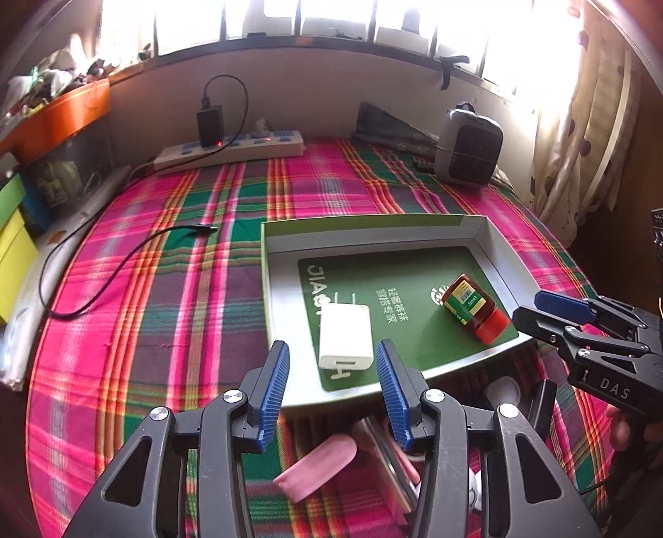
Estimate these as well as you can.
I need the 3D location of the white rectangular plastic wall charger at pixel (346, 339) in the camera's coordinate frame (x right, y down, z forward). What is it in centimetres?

(0.9, 3.5, 15.4)

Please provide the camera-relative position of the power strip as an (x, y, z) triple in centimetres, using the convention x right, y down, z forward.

(-8.2, -22.1, 35.8)

